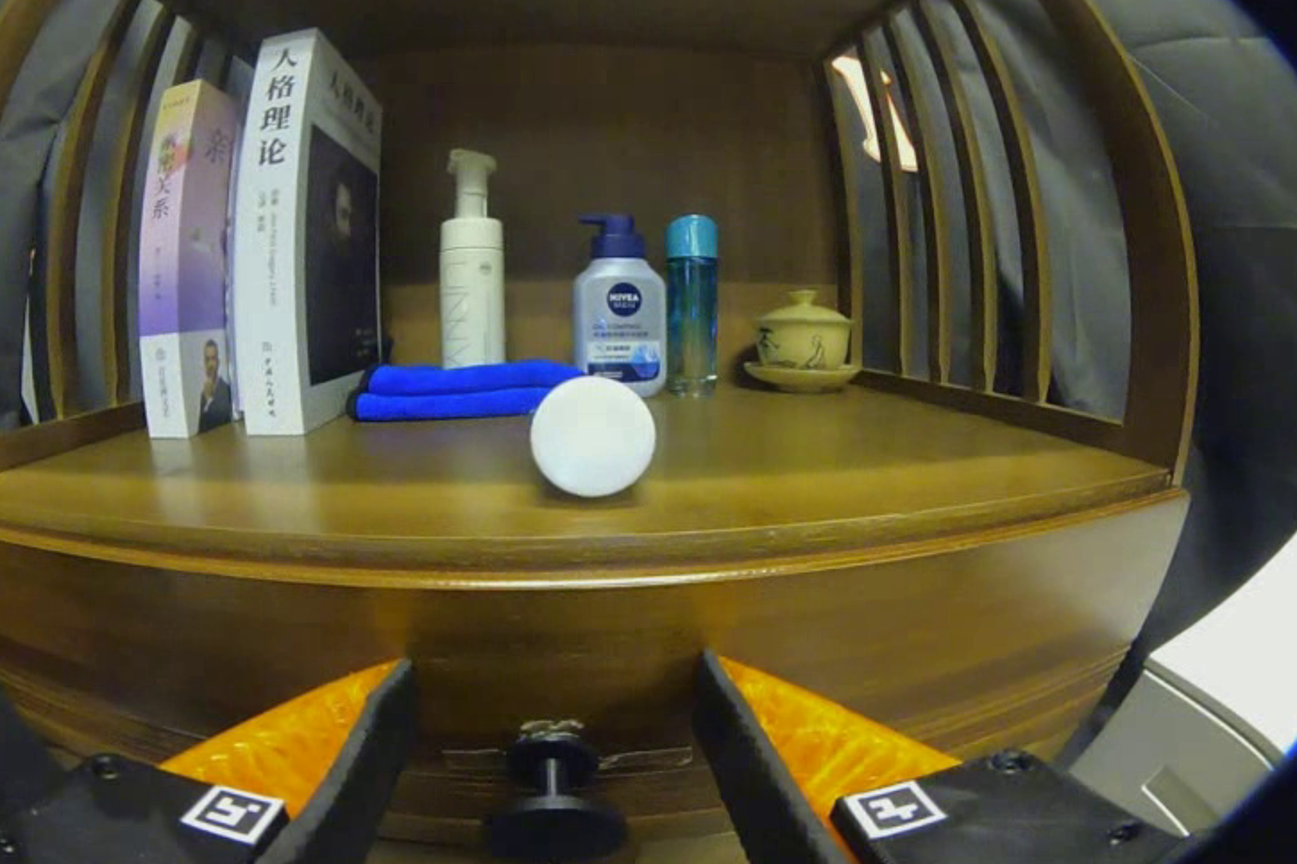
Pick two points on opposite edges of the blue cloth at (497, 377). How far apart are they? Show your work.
Physical span ≈ 12.7 cm
Edge pixels: (365, 382), (581, 374)
Span in the image = √((581 − 365)² + (382 − 374)²) = 216 px
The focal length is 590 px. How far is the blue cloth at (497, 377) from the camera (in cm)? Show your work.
Depth = focal length × physical span / span in the image = 590 × 12.7 / 216 = 34.7 cm
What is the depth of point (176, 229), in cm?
25.1
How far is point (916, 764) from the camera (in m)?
0.077
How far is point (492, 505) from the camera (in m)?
0.173
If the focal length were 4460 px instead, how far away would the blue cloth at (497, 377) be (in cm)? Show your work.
Depth = focal length × physical span / span in the image = 4460 × 12.7 / 216 = 262.2 cm
